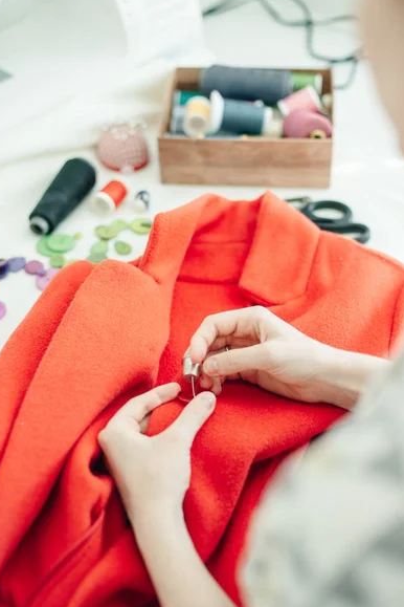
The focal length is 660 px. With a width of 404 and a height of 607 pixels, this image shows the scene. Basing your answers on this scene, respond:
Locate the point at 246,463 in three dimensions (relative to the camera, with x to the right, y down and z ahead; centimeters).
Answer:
(4, 15, 62)

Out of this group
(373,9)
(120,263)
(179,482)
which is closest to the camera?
(373,9)

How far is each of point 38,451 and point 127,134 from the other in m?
0.64

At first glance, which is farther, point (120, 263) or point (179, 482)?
point (120, 263)

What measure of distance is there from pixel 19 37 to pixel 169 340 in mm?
751

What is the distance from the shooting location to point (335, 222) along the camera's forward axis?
0.98m

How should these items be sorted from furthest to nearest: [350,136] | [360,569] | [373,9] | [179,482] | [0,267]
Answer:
[350,136] → [0,267] → [179,482] → [373,9] → [360,569]

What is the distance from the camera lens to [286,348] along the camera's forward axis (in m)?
0.66

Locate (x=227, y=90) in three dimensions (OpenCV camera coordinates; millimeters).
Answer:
(45, -376, 1161)

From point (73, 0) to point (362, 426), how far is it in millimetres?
1149

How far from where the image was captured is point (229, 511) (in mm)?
606

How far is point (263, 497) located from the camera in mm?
621

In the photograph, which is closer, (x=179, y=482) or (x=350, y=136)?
(x=179, y=482)

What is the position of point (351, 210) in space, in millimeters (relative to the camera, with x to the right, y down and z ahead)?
(231, -144, 1019)

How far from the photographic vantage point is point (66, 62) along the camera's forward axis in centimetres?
119

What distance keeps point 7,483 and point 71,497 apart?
0.19ft

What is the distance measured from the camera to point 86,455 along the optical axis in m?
0.61

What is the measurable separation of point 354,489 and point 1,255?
0.76m

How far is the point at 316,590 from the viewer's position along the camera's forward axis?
32 cm

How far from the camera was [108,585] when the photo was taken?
0.55m

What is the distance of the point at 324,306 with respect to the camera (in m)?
0.76

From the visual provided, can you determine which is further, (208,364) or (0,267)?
(0,267)

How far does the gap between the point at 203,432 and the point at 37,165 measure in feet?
2.15
